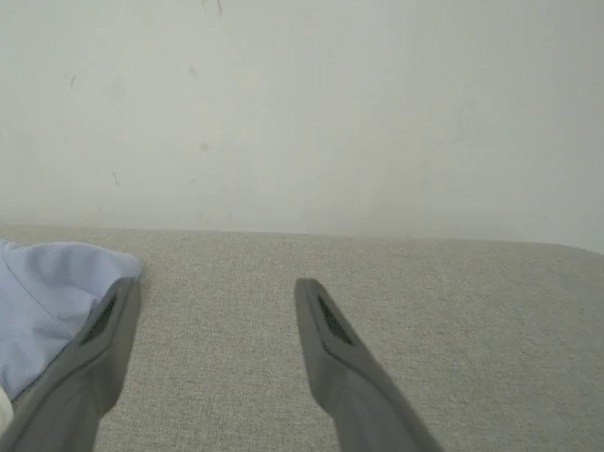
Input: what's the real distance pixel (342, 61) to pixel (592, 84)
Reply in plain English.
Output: Just about 0.246 metres.
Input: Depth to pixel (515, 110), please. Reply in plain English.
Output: It's 0.480 metres away.
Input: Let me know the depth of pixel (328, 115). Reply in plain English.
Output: Approximately 0.478 metres.
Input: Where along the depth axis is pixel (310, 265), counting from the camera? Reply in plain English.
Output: I'd say 0.352 metres.
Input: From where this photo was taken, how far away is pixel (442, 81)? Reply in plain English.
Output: Roughly 0.465 metres from the viewpoint.
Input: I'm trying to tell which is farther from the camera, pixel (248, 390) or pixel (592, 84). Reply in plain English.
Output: Pixel (592, 84).
